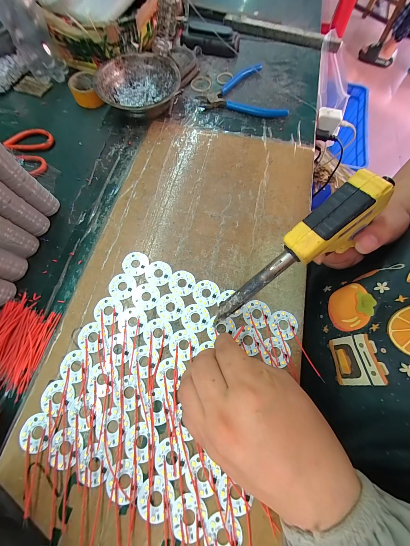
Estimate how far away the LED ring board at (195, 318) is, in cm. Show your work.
Edge pixels: (195, 303), (195, 333)
True size across the line of sight ≈ 3.2 cm
Size in the image = 333 - 303 = 30 px
Focal length ≈ 210 px
Depth = focal length * true size / size in the image = 210 * 3.2 / 30 = 22.4 cm
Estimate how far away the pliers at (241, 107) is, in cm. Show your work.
Edge pixels: (203, 109), (288, 109)
True size across the line of sight ≈ 14.8 cm
Size in the image = 288 - 203 = 85 px
Depth = focal length * true size / size in the image = 210 * 14.8 / 85 = 36.6 cm
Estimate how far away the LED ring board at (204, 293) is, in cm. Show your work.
Edge pixels: (192, 293), (219, 293)
True size across the line of sight ≈ 3.2 cm
Size in the image = 219 - 192 = 27 px
Depth = focal length * true size / size in the image = 210 * 3.2 / 27 = 24.9 cm
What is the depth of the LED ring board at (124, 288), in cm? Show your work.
Edge pixels: (108, 286), (136, 286)
True size across the line of sight ≈ 3.2 cm
Size in the image = 136 - 108 = 28 px
Depth = focal length * true size / size in the image = 210 * 3.2 / 28 = 24.0 cm
